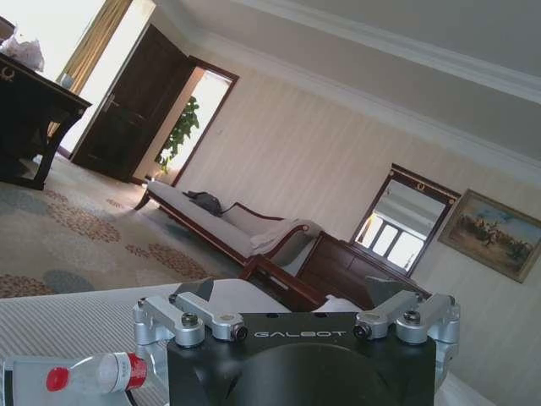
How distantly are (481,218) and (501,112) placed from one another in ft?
3.464

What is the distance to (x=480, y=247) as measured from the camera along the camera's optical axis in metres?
3.240

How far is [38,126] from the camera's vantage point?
260.5 centimetres

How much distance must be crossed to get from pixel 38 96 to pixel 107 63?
6.742 feet

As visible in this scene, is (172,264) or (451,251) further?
(451,251)

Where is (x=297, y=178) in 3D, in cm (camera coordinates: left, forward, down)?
(-30.5, 393.7, -34.7)

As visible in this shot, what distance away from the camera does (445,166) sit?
11.371 ft

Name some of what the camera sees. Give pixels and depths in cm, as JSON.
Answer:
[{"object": "red-capped bottle", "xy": [94, 373], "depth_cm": 53.4}]

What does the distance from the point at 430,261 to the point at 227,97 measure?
3.158 m

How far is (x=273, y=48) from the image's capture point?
12.845 ft

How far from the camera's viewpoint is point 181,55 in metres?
4.618

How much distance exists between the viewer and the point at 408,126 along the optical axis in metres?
3.638

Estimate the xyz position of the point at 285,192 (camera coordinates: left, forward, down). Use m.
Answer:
(-0.156, 3.955, -0.178)

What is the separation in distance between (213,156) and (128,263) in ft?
7.614

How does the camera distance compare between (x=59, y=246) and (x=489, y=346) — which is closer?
(x=59, y=246)

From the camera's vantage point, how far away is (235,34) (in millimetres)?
4104

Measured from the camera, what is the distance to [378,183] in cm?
364.7

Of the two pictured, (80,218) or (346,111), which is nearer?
(80,218)
